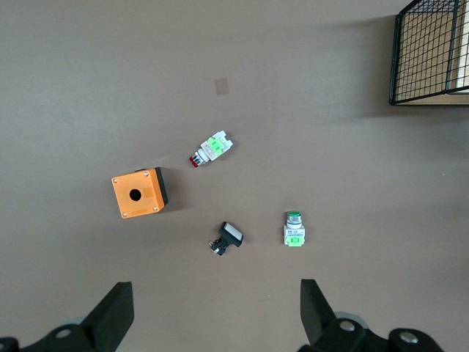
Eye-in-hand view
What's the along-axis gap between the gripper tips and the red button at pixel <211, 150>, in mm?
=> The red button at pixel <211, 150> is 372 mm ahead.
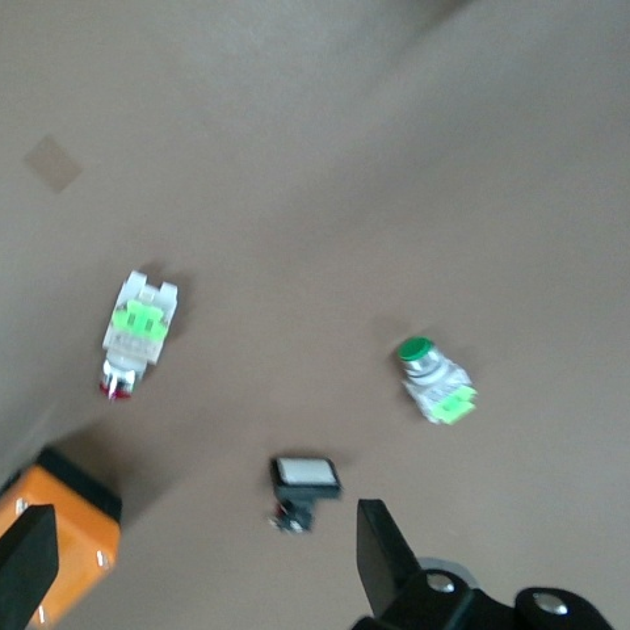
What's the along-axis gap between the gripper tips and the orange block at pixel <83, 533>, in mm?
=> The orange block at pixel <83, 533> is 150 mm ahead.
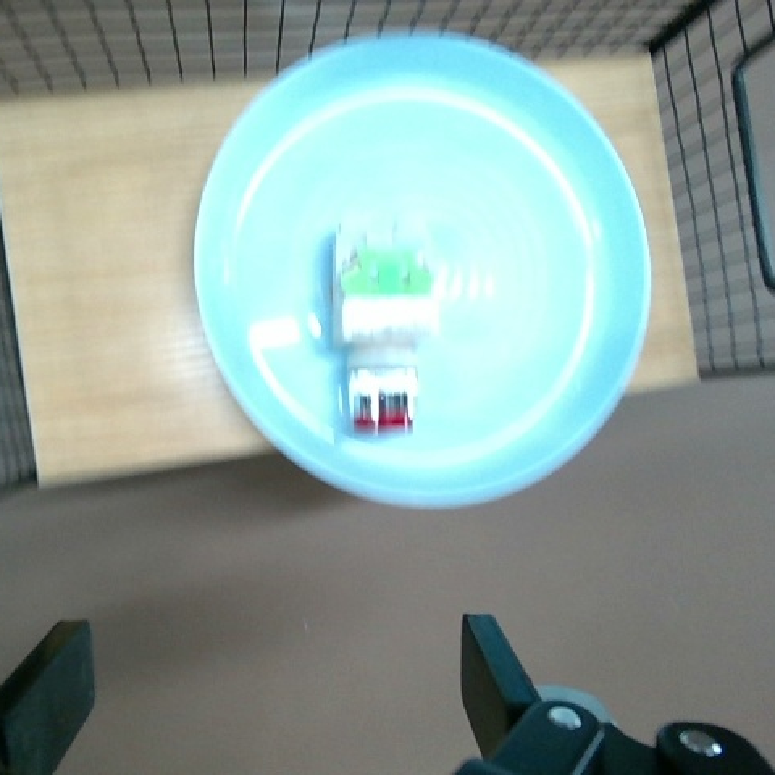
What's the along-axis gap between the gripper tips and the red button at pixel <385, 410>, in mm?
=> The red button at pixel <385, 410> is 73 mm ahead.
